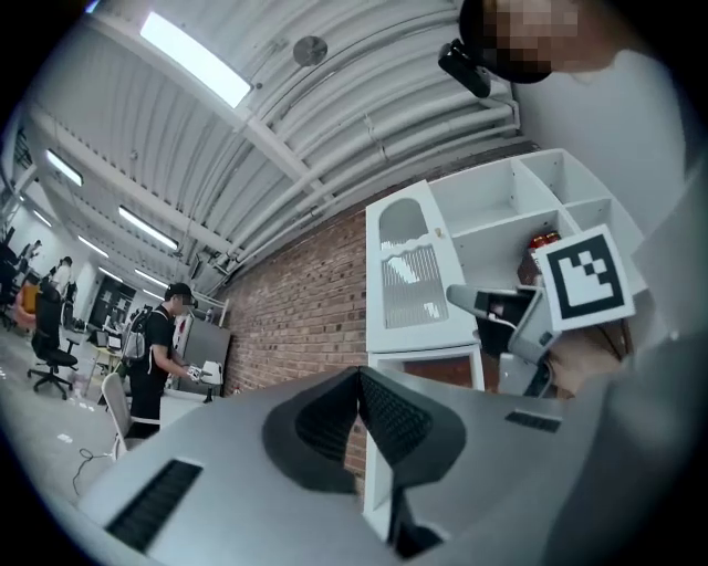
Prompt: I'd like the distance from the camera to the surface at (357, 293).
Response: Around 1.014 metres.

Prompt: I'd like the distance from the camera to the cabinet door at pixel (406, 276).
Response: Around 0.523 metres.

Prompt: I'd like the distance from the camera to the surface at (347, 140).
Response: Around 1.250 metres.

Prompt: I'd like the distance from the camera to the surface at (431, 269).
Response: Around 0.482 metres.

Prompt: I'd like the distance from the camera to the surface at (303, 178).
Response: Around 1.229 metres.

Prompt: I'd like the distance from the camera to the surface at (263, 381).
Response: Around 1.173 metres.

